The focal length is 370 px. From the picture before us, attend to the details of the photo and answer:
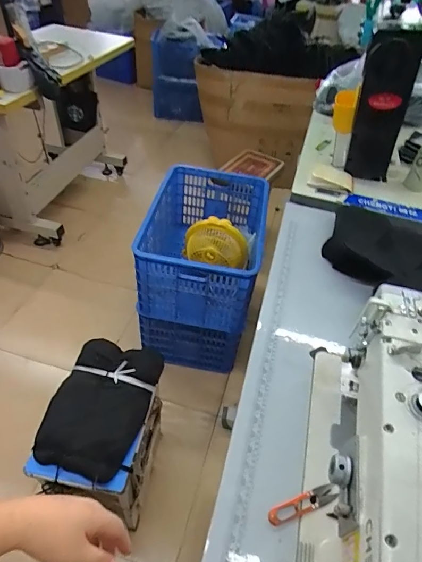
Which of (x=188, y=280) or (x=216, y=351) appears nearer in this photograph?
(x=188, y=280)

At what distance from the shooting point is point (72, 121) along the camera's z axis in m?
2.33

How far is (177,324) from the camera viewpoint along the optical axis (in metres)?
1.35

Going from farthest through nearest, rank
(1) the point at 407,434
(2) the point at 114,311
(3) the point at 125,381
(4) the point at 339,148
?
1. (2) the point at 114,311
2. (4) the point at 339,148
3. (3) the point at 125,381
4. (1) the point at 407,434

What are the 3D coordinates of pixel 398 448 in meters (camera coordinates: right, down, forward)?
(0.202, 0.181, 0.397)

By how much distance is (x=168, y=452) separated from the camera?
1.35 metres

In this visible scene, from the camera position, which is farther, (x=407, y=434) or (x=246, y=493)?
(x=246, y=493)

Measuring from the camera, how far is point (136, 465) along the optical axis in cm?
92.5

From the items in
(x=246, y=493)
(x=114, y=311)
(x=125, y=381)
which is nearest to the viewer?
(x=246, y=493)

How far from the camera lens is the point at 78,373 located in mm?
966

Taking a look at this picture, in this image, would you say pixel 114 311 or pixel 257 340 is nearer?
pixel 257 340

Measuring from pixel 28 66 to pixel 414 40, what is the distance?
4.640 feet

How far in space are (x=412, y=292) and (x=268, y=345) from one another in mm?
292

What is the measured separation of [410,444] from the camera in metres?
0.40

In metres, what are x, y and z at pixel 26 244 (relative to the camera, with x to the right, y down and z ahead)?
(-0.972, -0.192, 1.938)

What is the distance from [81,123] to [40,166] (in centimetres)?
61.1

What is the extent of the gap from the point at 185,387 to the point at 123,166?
5.601 ft

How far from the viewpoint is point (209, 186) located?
1623 millimetres

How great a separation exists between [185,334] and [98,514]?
39.37 inches

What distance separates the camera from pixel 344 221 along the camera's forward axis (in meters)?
1.04

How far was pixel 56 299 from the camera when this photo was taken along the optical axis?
1.75m

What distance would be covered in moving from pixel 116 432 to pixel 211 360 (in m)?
0.67

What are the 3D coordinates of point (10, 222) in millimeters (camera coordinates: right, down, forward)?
(-1028, -299, 1891)
